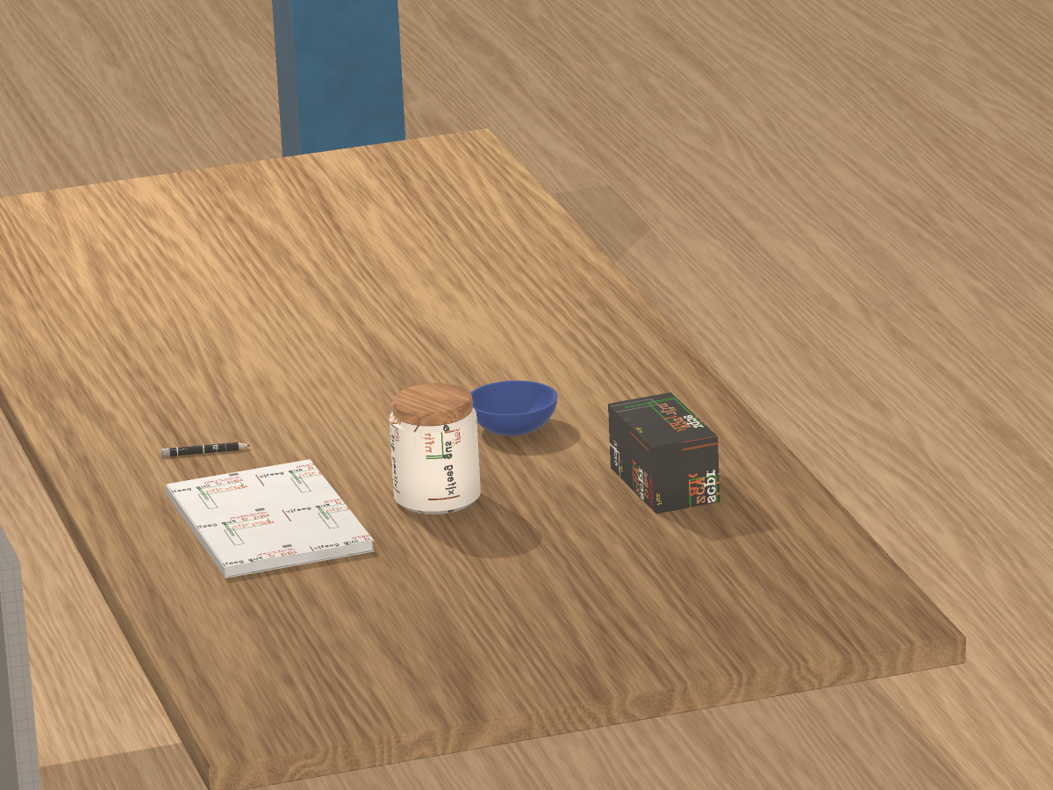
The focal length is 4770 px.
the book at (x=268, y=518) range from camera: 4.81 meters
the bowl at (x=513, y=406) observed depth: 5.06 meters
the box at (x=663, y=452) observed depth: 4.79 meters
